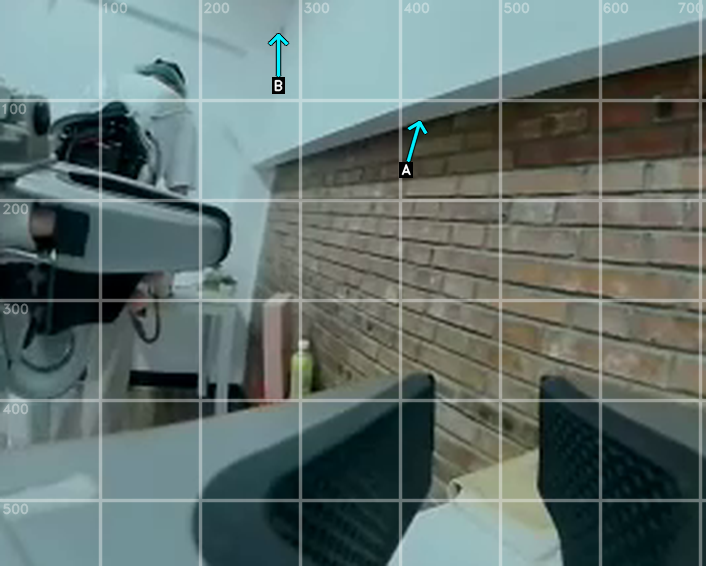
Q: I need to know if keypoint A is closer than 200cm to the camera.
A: Yep
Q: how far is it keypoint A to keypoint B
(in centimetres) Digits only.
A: 194.7
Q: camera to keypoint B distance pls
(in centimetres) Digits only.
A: 246.3
